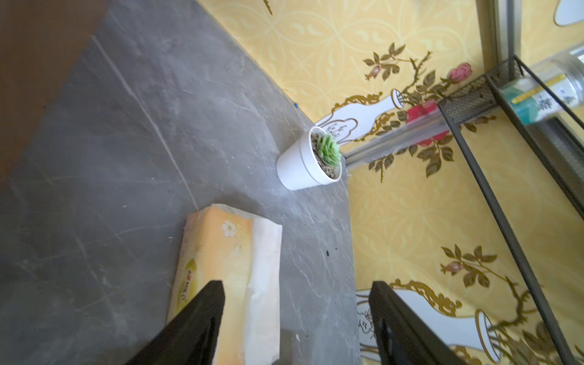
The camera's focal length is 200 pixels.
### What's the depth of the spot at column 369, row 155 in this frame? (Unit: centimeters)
63.8

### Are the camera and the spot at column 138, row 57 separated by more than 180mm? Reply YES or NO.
YES

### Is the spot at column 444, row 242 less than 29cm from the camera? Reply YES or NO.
NO

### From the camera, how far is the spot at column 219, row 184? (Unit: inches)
10.5

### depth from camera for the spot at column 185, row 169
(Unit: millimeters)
239

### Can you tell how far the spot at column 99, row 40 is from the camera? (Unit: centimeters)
21.1

